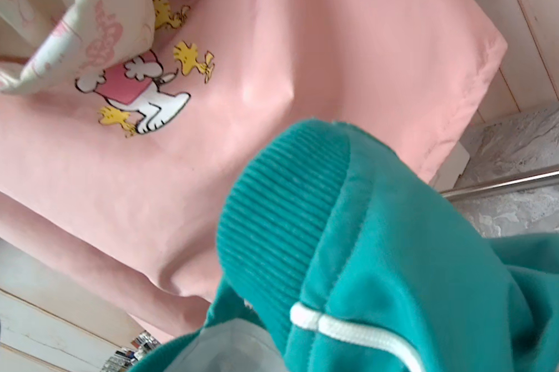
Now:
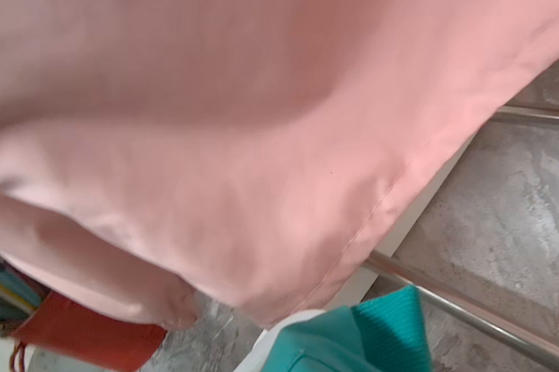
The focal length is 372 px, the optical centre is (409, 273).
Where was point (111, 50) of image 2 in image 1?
hidden
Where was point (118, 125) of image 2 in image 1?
hidden
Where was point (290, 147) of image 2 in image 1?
hidden
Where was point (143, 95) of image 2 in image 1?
hidden
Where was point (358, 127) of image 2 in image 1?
hidden
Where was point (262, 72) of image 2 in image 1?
hidden
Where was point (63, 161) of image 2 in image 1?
[206, 264]
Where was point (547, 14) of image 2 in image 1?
[430, 141]
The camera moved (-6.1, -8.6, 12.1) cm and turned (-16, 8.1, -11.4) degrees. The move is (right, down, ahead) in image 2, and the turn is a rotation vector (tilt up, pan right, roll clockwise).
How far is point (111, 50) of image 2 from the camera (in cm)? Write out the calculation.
Same point in image 1: hidden, so can't triangulate
Depth by eye ~ 13.1 cm
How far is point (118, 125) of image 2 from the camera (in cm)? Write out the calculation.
Same point in image 1: hidden, so can't triangulate
Depth by eye ~ 15.2 cm
